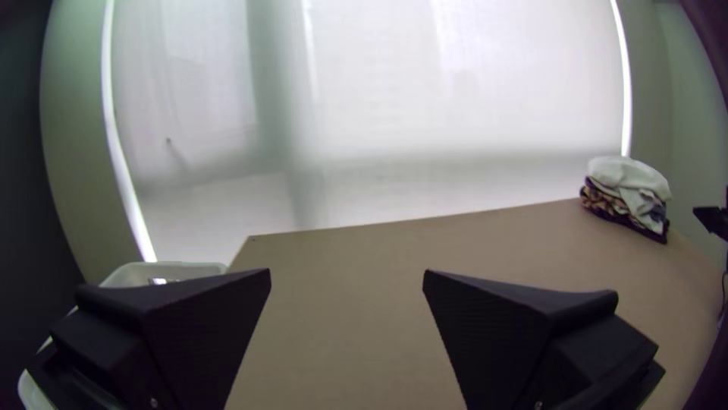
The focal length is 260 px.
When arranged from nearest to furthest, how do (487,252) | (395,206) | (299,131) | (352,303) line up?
(352,303)
(487,252)
(299,131)
(395,206)

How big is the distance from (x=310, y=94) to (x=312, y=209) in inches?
11.14

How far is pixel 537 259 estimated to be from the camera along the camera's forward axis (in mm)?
375

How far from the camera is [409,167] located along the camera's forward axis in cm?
63.0

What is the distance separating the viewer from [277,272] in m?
0.45

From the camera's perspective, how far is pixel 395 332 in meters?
0.30

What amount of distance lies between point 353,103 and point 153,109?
533 mm

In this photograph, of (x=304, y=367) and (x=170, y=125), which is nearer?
(x=304, y=367)

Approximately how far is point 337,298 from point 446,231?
27.9 cm

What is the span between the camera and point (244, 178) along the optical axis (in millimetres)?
617

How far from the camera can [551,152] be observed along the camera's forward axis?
0.62 m

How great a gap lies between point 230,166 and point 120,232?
494mm

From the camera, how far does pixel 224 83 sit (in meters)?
0.52

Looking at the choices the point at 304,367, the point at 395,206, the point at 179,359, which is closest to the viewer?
the point at 179,359

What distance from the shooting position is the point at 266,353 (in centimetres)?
28.3

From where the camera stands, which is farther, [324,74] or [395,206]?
[395,206]

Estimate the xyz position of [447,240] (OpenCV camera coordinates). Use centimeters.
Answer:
(20.0, 6.0, 48.9)

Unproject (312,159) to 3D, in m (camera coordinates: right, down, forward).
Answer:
(-0.081, -0.122, 0.613)

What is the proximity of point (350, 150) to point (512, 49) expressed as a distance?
21.20 inches

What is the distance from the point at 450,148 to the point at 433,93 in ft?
0.47

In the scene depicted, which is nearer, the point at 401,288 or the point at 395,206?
the point at 401,288

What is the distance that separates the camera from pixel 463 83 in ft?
1.80

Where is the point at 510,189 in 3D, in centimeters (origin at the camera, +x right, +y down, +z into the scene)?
(48.6, -6.1, 66.1)
